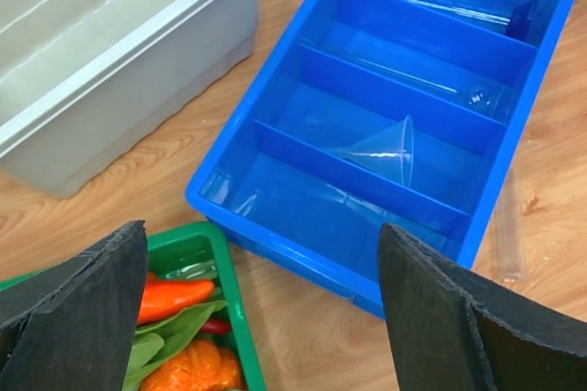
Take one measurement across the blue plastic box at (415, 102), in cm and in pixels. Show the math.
Real size ≈ 19.7 cm
Edges: (283, 34), (514, 153)
Size in pixels = sqrt((514 - 283)^2 + (153 - 34)^2) = 260 px
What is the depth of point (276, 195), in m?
0.438
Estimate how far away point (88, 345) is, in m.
0.098
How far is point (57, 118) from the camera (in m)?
0.343
